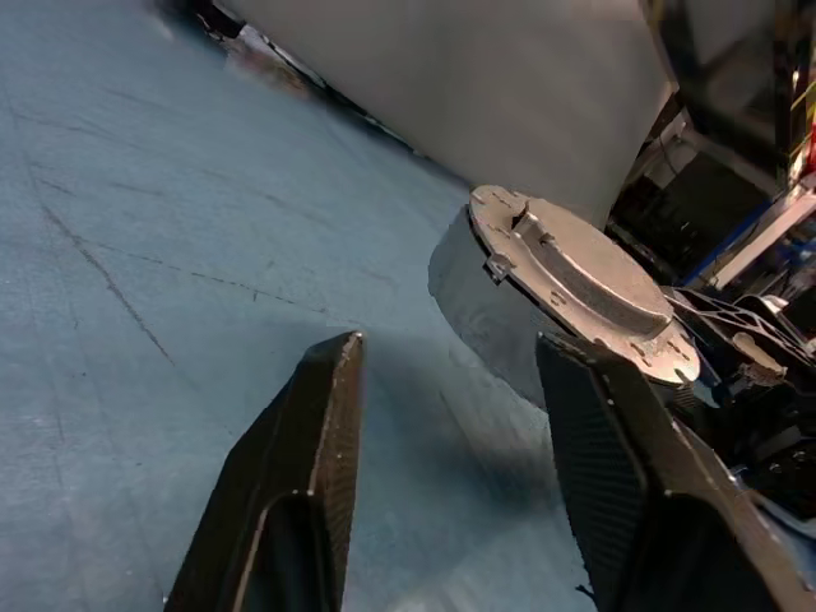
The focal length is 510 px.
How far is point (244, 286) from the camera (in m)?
0.186
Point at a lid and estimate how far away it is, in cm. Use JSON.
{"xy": [580, 273], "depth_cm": 15.9}
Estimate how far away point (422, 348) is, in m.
0.239
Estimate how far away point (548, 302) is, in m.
0.148
